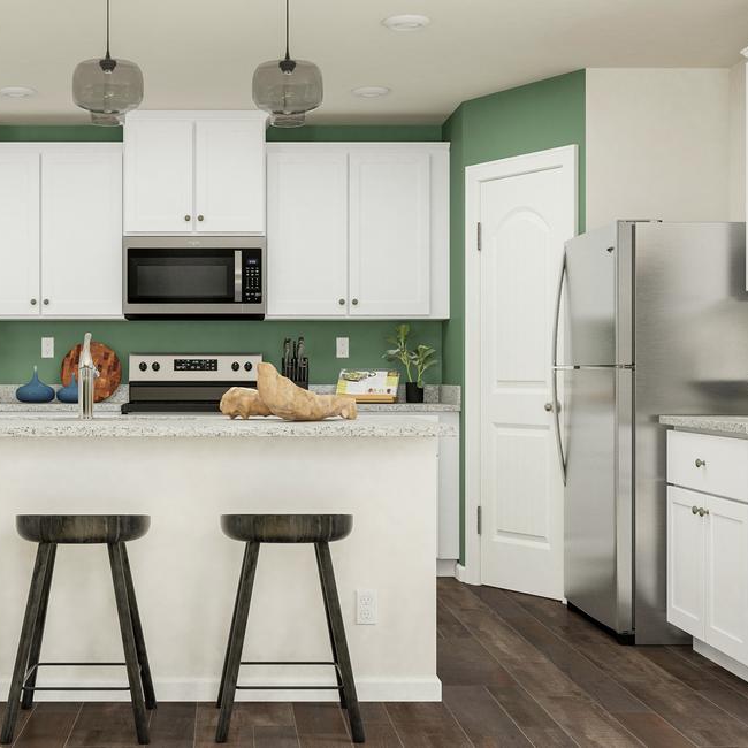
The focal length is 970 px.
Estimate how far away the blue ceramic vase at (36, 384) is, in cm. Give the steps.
Endpoints: (37, 370), (15, 398)
Actual size ≈ 19.9 cm
Apparent size = sqrt((37 - 15)^2 + (398 - 370)^2) = 36 px
Depth = focal length * actual size / apparent size = 970 * 19.9 / 36 = 536.2 cm
